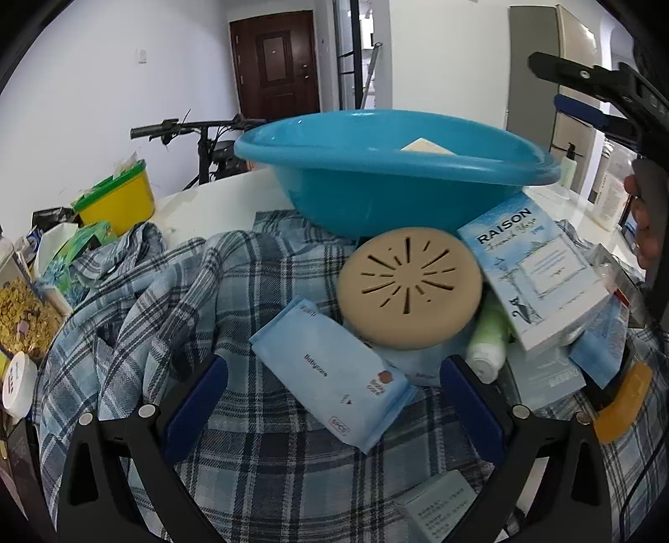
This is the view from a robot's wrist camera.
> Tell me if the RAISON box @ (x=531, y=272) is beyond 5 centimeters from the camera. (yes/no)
yes
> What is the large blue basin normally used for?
Holding water for washing things
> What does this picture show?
A cluttered table with plaid fabric, a blue basin, a tan slotted disc, packets and boxes, seen past dark gripper jaws, with a bicycle's handlebars and a door behind.
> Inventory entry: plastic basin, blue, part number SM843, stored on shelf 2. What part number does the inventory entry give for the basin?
SM843
